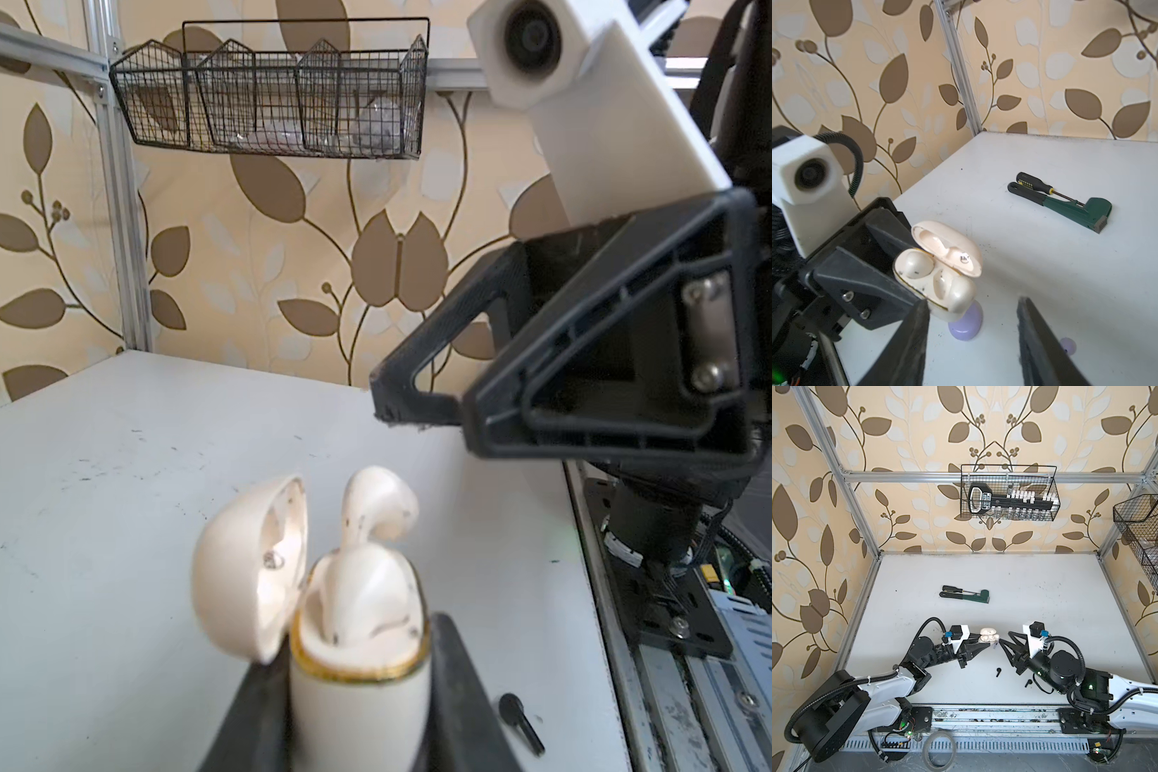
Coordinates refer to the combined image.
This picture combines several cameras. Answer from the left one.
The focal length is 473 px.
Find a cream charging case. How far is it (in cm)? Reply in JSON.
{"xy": [357, 688], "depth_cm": 7.4}
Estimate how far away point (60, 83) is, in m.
0.66
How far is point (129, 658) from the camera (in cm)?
30.6
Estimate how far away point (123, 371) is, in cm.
72.1
